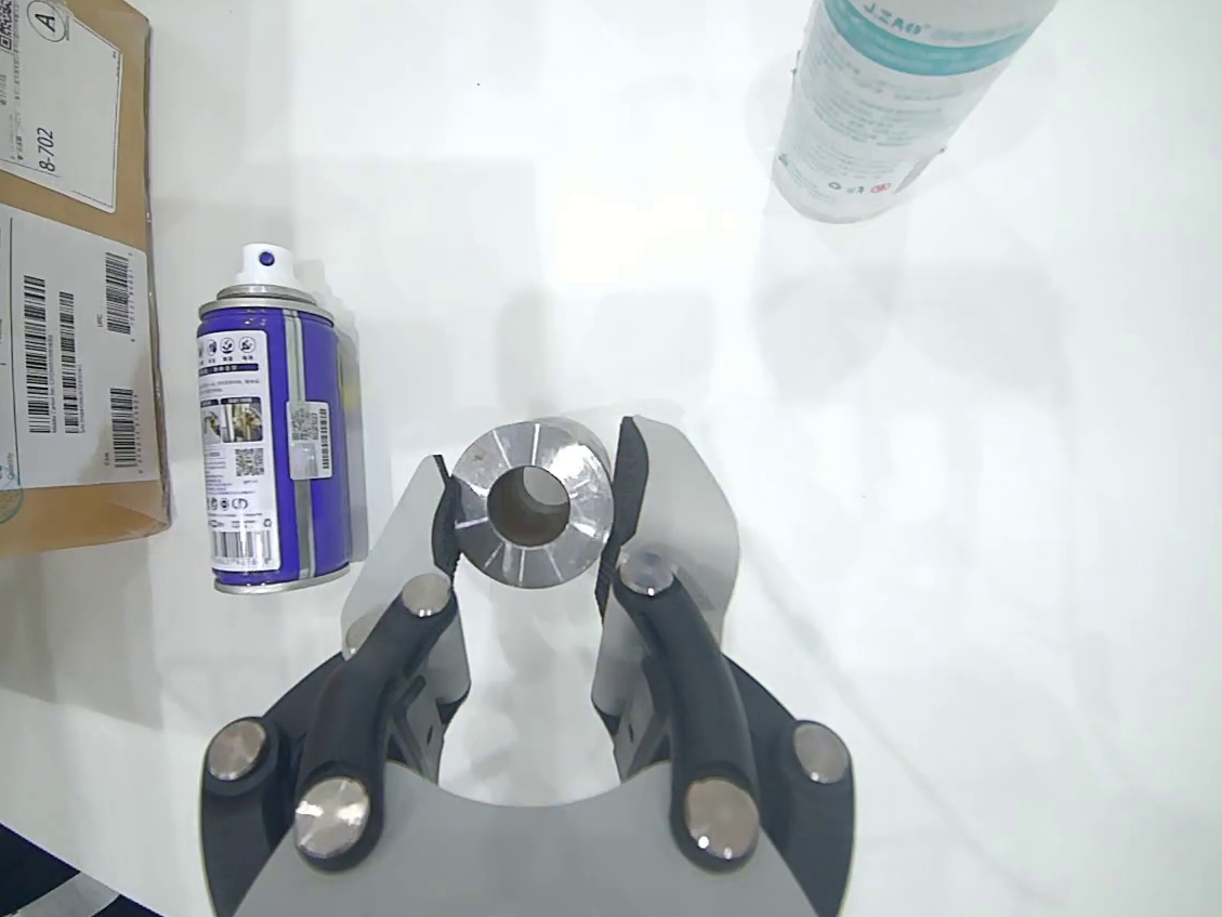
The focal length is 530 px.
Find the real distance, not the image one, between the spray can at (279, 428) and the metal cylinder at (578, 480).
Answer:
Approx. 4.3 inches.
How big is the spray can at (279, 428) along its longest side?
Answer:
Approx. 4.6 inches.
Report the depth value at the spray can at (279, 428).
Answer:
Approx. 6.7 inches.
